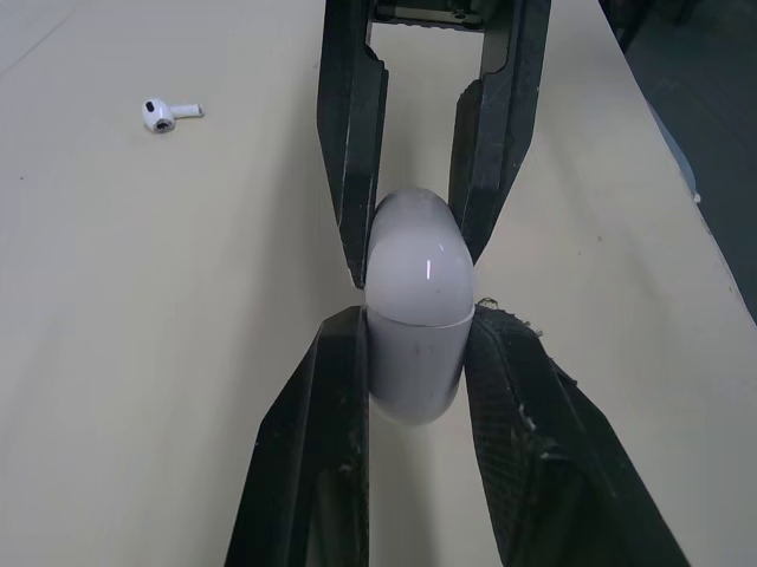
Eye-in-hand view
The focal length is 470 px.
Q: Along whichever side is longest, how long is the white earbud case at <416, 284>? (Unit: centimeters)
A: Around 4.6 cm long.
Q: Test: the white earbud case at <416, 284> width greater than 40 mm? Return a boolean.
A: False
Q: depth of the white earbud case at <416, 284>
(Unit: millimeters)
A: The depth is 77 mm.
